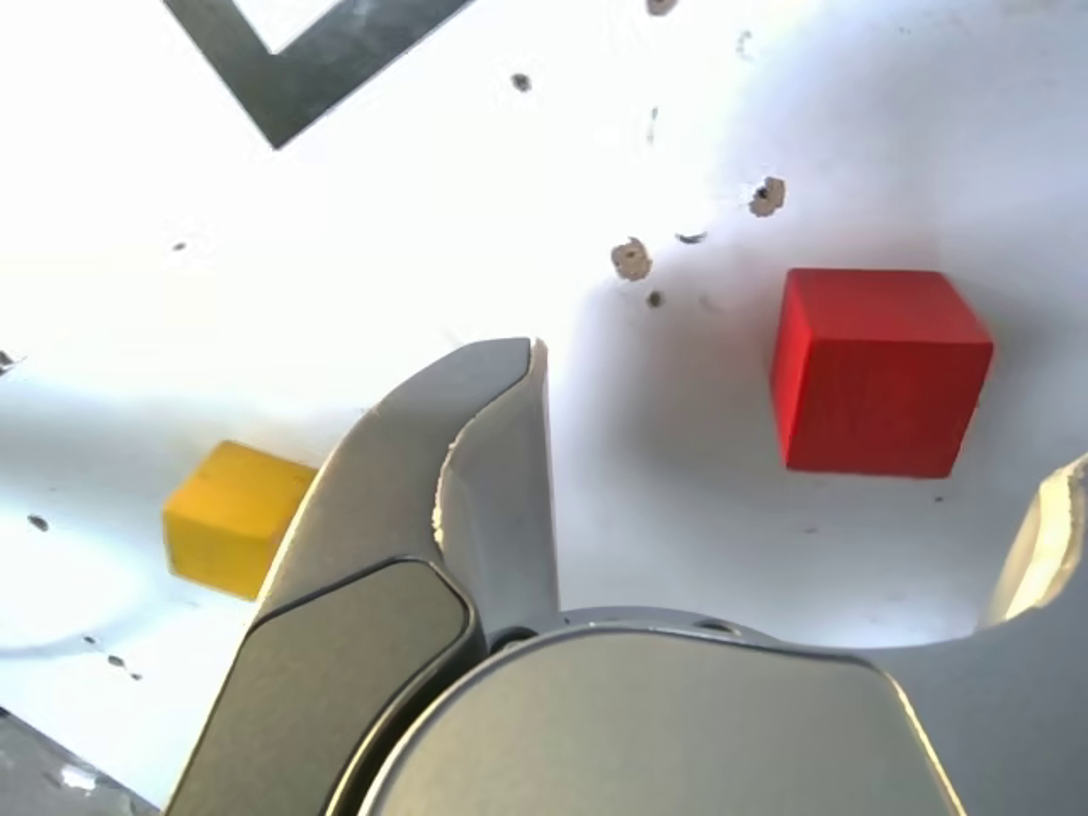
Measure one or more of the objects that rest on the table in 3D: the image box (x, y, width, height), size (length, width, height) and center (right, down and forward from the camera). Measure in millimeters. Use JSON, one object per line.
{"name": "red cube", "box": [772, 269, 221, 209], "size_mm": [40, 38, 43], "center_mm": [81, -12, 171]}

